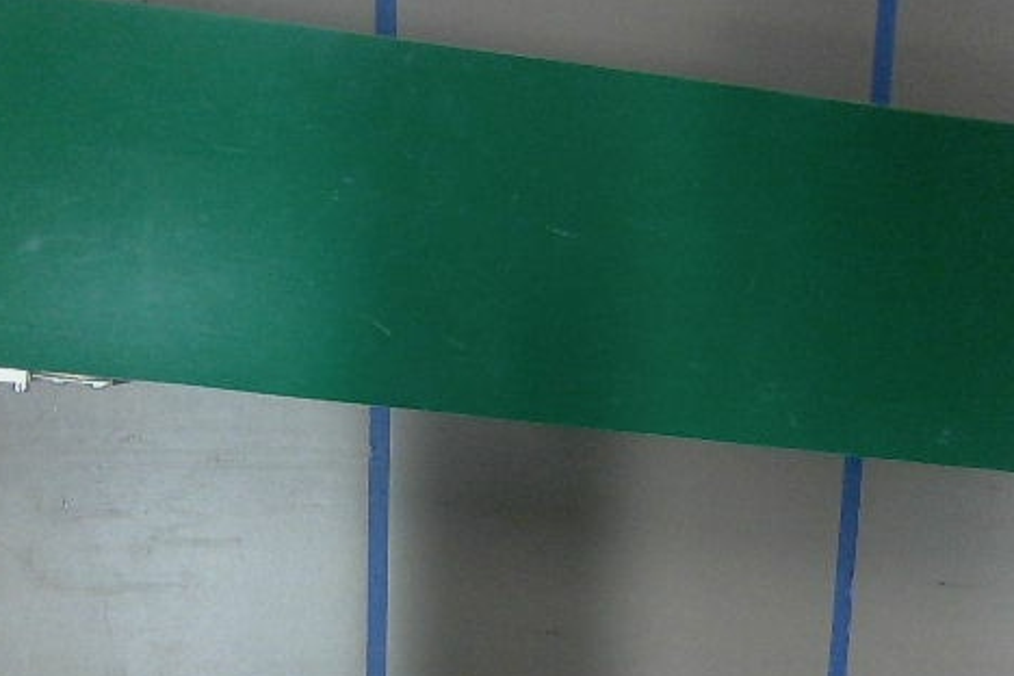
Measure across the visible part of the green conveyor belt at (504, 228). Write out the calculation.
Physical size ≈ 14.9 cm
Endpoints: (485, 414), (522, 58)
Size in the image = √((522 - 485)² + (414 - 58)²) = 358 px
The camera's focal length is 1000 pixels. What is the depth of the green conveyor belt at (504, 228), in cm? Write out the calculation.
Distance from the camera = focal length × physical size / size in the image = 1000 × 14.9 / 358 = 41.6 cm
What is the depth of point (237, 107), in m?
0.407
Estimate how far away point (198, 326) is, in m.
0.414
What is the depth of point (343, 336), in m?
0.420
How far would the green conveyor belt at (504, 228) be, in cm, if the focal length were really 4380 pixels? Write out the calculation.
Distance from the camera = focal length × physical size / size in the image = 4380 × 14.9 / 358 = 182.3 cm
